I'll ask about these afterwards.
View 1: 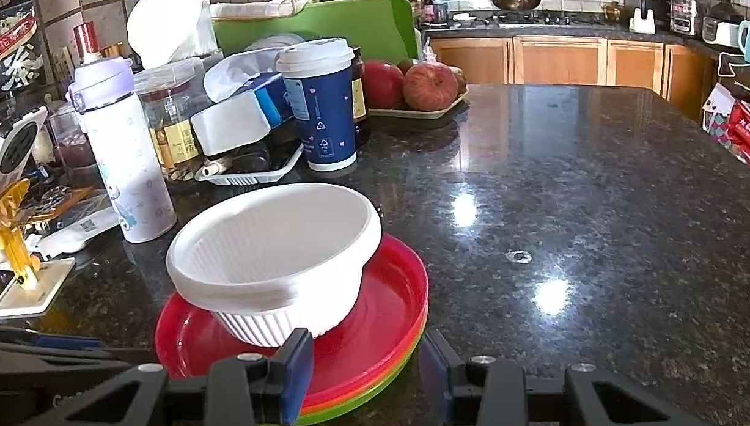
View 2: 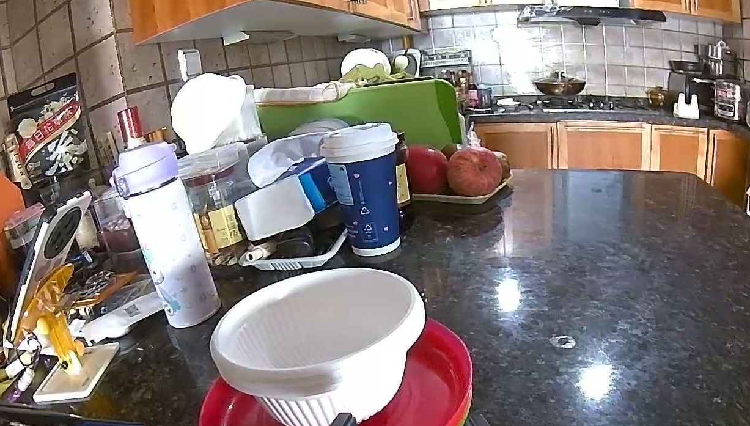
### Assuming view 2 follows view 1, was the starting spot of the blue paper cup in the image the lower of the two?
no

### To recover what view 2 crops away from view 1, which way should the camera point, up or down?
down

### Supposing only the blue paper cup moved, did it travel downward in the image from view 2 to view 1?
no

